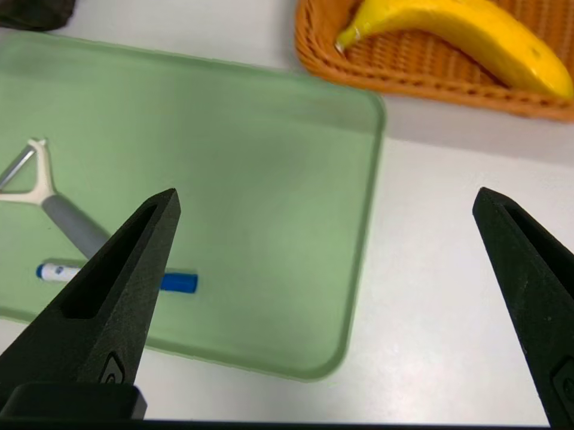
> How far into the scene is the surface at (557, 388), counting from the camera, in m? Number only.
0.078
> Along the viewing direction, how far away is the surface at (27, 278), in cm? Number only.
36.3
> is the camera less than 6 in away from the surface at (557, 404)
Yes.
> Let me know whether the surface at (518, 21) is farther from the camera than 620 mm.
No.
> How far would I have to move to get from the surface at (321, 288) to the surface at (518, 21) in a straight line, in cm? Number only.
28.2
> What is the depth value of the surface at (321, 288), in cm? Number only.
34.7
